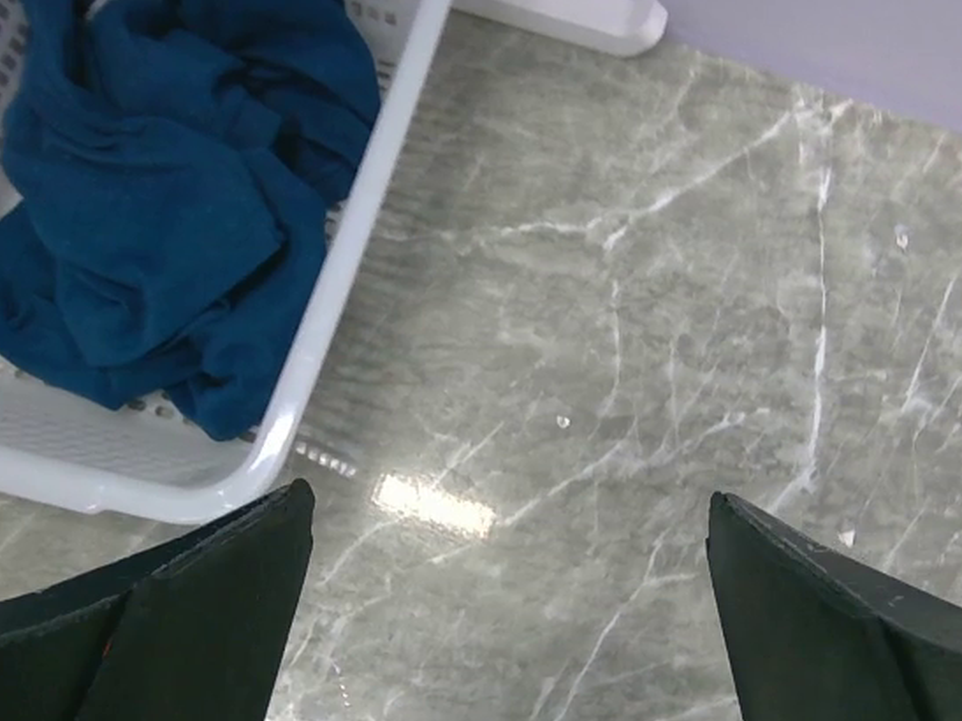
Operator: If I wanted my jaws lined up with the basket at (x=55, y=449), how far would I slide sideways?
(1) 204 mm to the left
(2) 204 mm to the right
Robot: (1) 204 mm to the left
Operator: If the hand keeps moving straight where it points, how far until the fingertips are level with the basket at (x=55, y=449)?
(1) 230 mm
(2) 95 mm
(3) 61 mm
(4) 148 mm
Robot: (2) 95 mm
